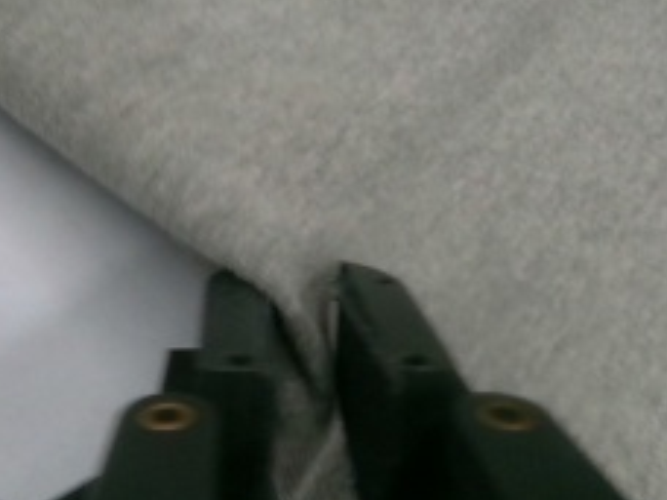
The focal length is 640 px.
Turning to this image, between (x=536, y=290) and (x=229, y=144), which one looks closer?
(x=229, y=144)

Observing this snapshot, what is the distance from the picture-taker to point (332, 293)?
0.102 meters

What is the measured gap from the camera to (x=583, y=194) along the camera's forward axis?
0.492 feet

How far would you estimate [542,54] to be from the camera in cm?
17.1

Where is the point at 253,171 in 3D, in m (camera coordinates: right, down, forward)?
(-0.013, -0.012, 0.099)

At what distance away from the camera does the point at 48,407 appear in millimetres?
99

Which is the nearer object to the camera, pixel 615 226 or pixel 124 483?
pixel 124 483

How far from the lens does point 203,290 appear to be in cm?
10.0

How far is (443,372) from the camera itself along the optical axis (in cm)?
7.5

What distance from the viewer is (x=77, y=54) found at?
93 mm

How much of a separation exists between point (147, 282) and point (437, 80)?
7.7 centimetres

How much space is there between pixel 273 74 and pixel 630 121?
10.5 cm

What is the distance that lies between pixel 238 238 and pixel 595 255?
83 millimetres

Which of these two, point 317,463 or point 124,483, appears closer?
point 124,483

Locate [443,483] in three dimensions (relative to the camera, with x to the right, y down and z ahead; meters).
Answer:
(0.012, 0.027, 0.073)

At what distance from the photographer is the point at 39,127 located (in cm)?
9.5

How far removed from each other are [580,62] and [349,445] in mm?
131

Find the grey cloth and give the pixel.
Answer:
[434, 118]
